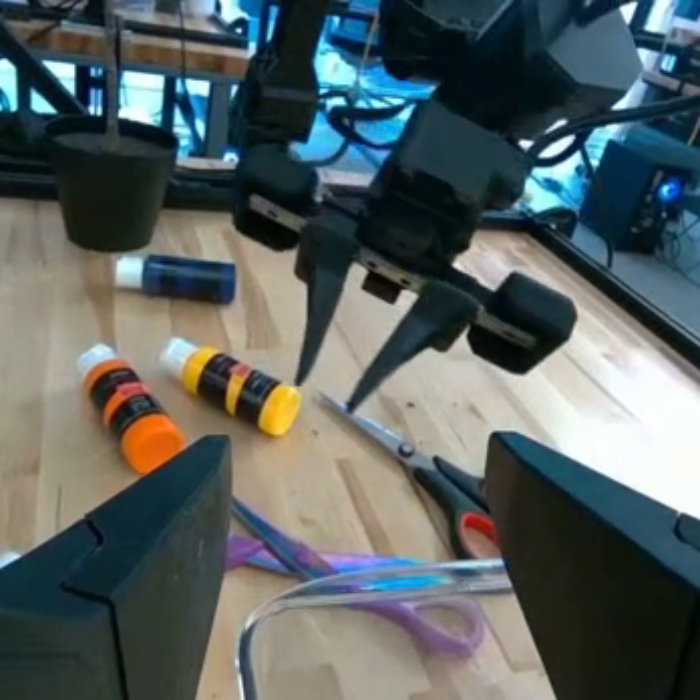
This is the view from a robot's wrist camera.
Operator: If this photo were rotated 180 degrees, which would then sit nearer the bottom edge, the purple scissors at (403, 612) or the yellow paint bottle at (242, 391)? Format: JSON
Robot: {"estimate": "the yellow paint bottle"}
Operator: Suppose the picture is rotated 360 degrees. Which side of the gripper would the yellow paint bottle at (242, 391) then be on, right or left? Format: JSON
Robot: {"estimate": "left"}
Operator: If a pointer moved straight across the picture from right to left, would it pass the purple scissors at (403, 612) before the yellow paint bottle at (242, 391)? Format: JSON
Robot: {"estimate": "yes"}
